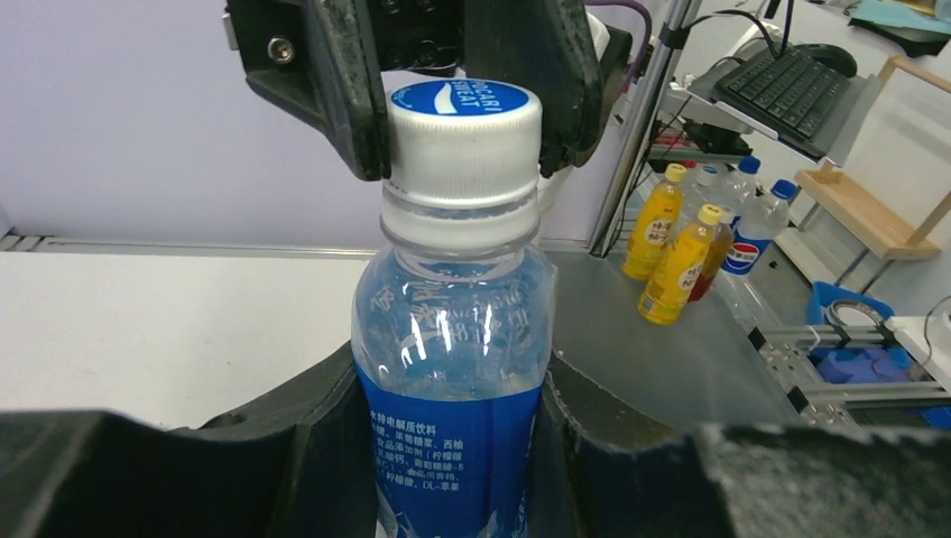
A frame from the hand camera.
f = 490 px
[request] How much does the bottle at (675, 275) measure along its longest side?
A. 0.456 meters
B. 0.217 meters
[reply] B.
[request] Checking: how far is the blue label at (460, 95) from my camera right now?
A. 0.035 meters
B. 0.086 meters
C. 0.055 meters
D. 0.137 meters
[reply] B.
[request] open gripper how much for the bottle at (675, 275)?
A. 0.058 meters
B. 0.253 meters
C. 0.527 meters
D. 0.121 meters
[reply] A.
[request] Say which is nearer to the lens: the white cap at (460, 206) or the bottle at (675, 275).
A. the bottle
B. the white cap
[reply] B.
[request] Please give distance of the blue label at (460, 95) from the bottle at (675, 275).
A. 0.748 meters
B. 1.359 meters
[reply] A.
